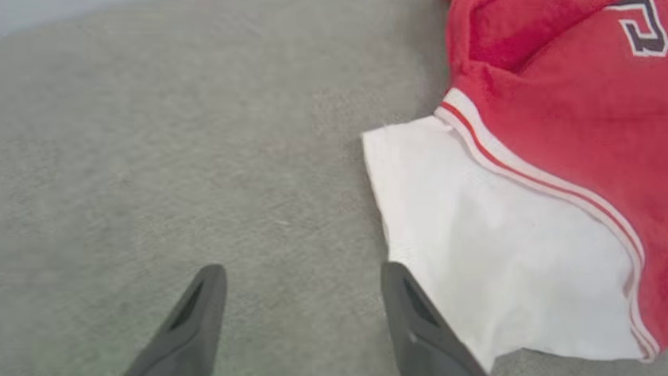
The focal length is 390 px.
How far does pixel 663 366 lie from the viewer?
188 mm

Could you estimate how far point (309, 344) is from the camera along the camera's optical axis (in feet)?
0.53

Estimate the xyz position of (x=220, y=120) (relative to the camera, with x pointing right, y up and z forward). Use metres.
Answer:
(-0.060, 0.036, 0.206)

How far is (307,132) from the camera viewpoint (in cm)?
20.9

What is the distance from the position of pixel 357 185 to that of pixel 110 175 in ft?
0.40

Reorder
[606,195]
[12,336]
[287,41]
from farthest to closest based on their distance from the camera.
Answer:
[287,41]
[606,195]
[12,336]

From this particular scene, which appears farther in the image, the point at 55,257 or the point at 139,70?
the point at 139,70

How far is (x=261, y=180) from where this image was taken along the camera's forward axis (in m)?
0.19

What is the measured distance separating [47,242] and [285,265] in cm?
10.7

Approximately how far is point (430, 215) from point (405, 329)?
0.11 meters

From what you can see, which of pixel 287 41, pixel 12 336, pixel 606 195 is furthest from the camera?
pixel 287 41

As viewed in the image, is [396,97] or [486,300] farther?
[396,97]

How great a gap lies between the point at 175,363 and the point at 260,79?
18.2 cm

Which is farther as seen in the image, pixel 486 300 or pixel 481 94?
pixel 481 94

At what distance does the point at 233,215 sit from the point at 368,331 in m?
0.08

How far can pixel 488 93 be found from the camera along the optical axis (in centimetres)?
21.2

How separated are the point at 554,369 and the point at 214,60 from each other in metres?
0.24

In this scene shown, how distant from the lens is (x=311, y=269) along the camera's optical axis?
0.17 m

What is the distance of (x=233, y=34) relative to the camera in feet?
0.79

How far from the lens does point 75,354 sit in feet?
0.47

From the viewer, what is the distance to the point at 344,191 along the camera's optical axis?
7.67 inches

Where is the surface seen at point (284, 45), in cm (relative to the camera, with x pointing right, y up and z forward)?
(-3.0, 8.7, 24.1)

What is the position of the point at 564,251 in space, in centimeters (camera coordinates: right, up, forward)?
(10.2, -2.8, 17.6)
